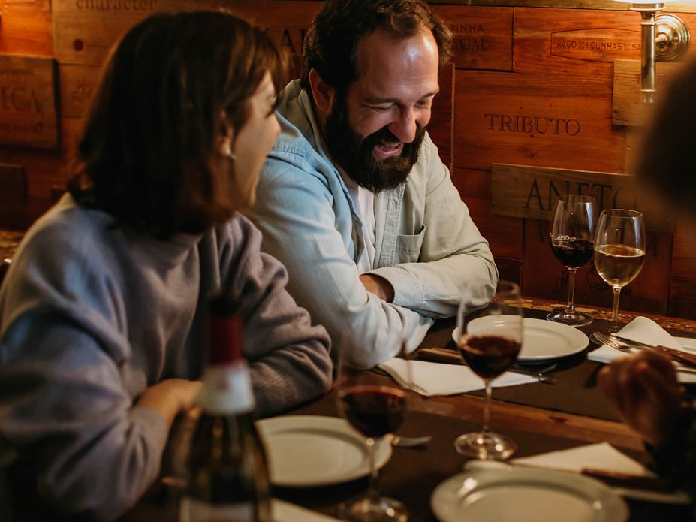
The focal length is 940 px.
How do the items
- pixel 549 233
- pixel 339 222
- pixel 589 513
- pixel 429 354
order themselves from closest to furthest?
pixel 589 513
pixel 429 354
pixel 339 222
pixel 549 233

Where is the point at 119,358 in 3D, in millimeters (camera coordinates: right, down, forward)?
(-333, 142, 1369)

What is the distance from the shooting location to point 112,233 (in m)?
1.45

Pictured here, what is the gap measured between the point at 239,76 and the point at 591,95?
156 centimetres

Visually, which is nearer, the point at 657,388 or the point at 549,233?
the point at 657,388

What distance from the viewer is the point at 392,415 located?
1.22 meters

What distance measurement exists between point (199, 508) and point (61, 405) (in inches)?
13.5

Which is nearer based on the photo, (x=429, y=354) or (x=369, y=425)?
(x=369, y=425)

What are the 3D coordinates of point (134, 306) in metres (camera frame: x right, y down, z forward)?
(-0.34, 0.07, 1.51)

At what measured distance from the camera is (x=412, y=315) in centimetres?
201

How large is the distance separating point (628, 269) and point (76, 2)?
2.42 metres

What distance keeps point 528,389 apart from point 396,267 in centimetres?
61

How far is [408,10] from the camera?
2266 millimetres

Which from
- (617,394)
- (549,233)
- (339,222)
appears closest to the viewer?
(617,394)

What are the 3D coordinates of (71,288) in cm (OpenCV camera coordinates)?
(-39, 4, 134)

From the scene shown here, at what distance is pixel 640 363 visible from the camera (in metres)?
1.42

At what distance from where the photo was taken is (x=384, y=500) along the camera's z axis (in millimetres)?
1235

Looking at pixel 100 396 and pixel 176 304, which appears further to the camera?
pixel 176 304

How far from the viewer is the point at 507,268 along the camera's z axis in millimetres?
3041

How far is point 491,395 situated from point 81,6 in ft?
8.34

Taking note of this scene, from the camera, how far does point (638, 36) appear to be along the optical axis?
265cm

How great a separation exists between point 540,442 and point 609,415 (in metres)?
0.19

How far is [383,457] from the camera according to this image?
1.35 meters
